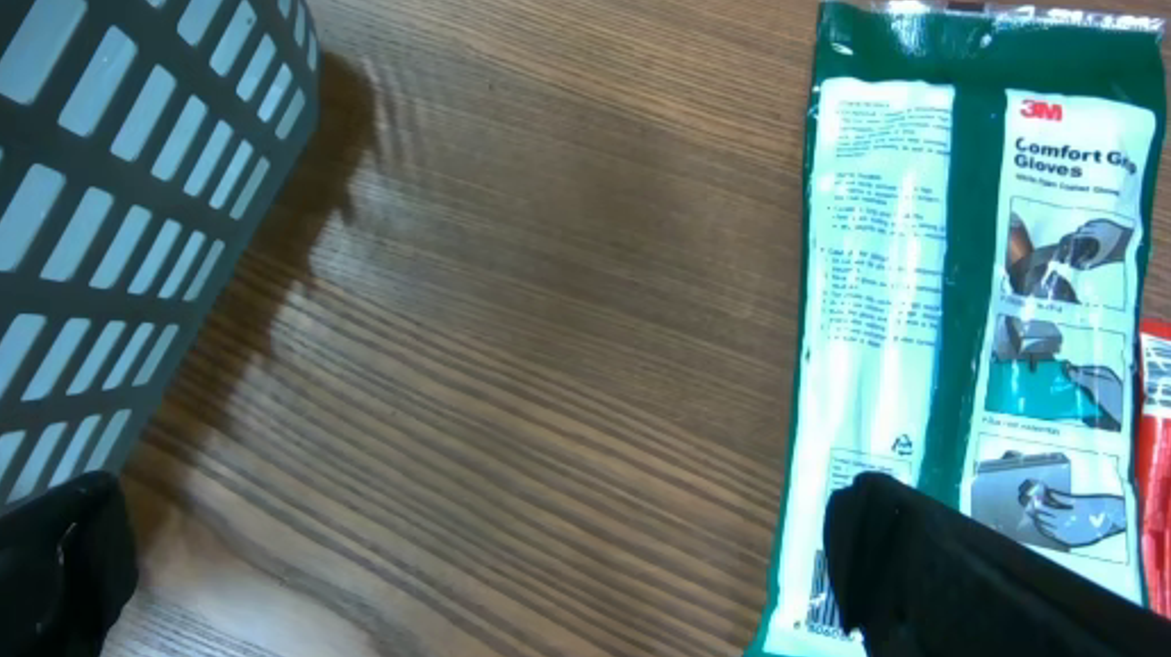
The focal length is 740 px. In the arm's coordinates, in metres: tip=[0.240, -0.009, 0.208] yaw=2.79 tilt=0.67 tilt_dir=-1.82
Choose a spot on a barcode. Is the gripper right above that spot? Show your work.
Barcode: at (1163, 355)
Spot straight below the gripper: (528, 442)
Error right in the picture ≈ 0.247 m
Error up in the picture ≈ 0.036 m
Picture right, in the arm's axes = (cos(yaw), sin(yaw)) = (cos(2.79), sin(2.79)) = (-0.939, 0.344)
Picture up, in the arm's axes = (-sin(yaw), cos(yaw)) = (-0.344, -0.939)
Move = error right × picture right + error up × picture up = 0.247 × (-0.939, 0.344) + 0.036 × (-0.344, -0.939) = (-0.244, 0.051) m
Target = tip + move = (0.240, -0.009) + (-0.244, 0.051) = (-0.004, 0.042) m
Distance to move = √((-0.244)² + 0.051²) = 0.249 m
Lined up (within 0.02 m)? 0.249 ≥ 0.02, so no
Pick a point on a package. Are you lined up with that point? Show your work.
Package: at (985, 110)
Spot straight below the gripper: (528, 442)
Error right in the picture ≈ 0.189 m
Error up in the picture ≈ 0.135 m
Picture right, in the arm's axes = (cos(yaw), sin(yaw)) = (cos(2.79), sin(2.79)) = (-0.939, 0.344)
Picture up, in the arm's axes = (-sin(yaw), cos(yaw)) = (-0.344, -0.939)
Move = error right × picture right + error up × picture up = 0.189 × (-0.939, 0.344) + 0.135 × (-0.344, -0.939) = (-0.224, -0.062) m
Target = tip + move = (0.240, -0.009) + (-0.224, -0.062) = (0.016, -0.071) m
Distance to move = √((-0.224)² + (-0.062)²) = 0.232 m
Lined up (within 0.02 m)? 0.232 ≥ 0.02, so no
